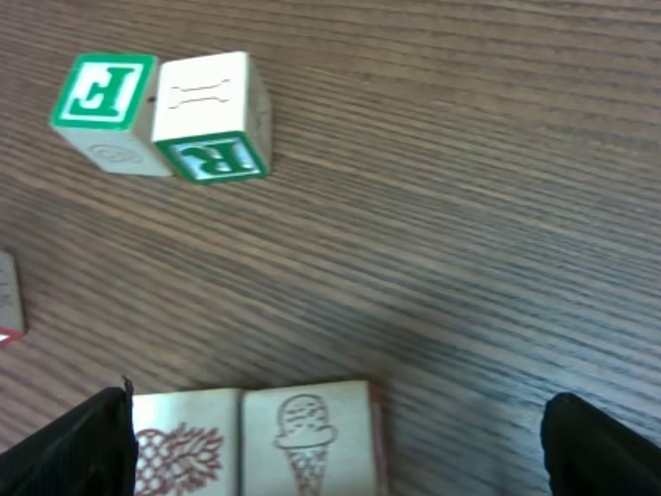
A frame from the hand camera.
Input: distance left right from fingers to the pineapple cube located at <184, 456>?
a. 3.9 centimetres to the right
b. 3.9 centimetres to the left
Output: b
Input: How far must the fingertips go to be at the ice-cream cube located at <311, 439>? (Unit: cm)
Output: 2.5 centimetres
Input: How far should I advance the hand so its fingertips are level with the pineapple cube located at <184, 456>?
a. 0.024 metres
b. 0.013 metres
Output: b
